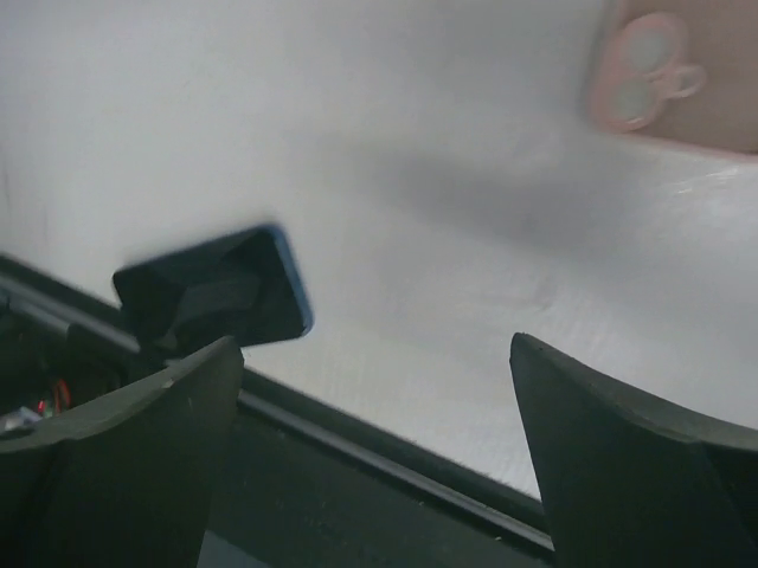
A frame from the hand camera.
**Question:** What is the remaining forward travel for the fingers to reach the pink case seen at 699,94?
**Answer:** 88 mm

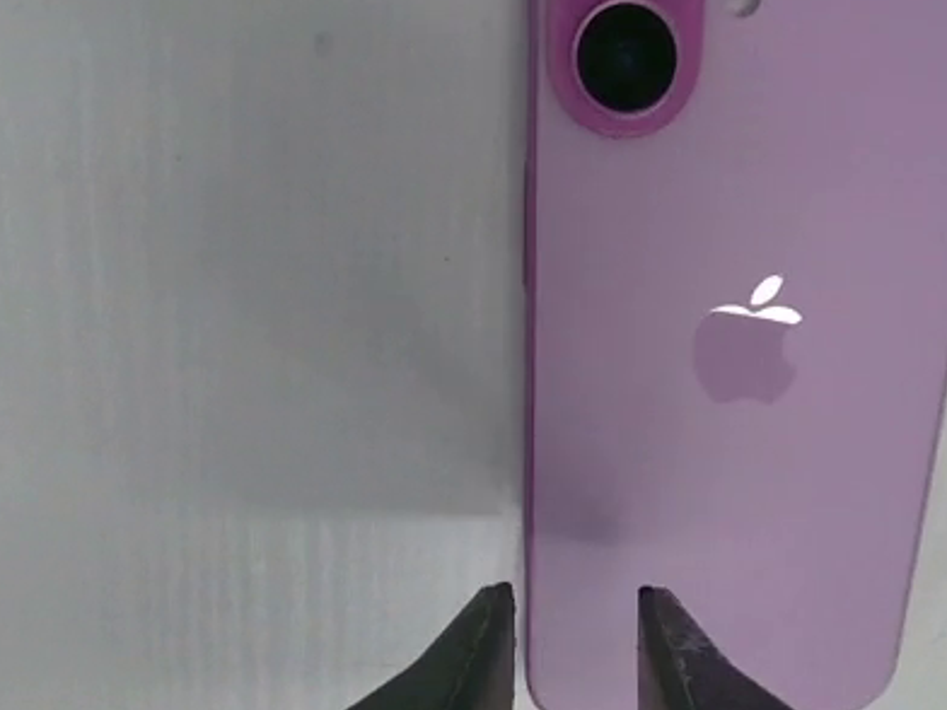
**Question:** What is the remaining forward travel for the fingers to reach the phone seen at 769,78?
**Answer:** 58 mm

